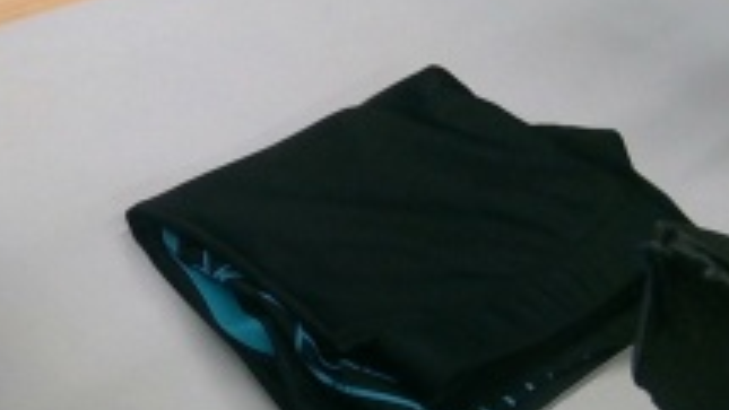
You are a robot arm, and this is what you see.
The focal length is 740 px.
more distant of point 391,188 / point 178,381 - Point 391,188
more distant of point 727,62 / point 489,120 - Point 727,62
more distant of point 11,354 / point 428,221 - Point 428,221
